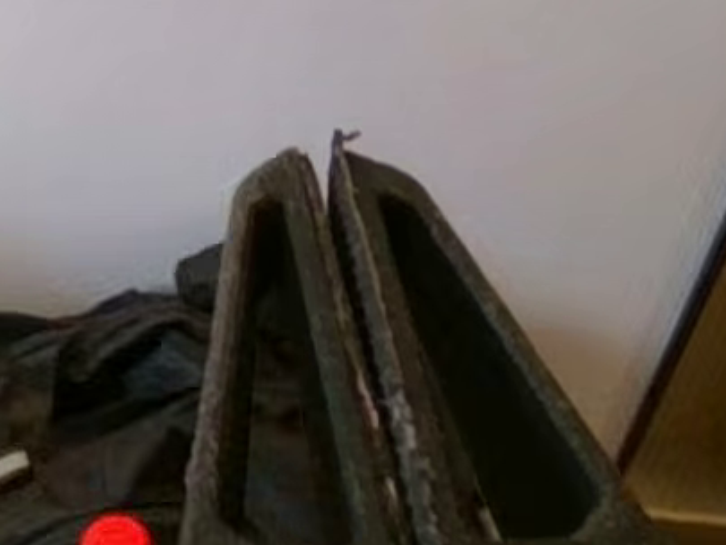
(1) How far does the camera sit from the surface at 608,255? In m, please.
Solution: 0.82
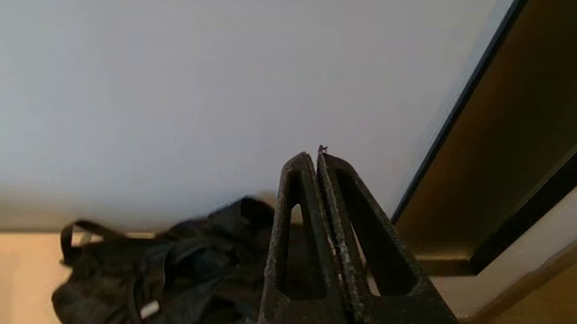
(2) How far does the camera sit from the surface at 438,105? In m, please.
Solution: 0.61
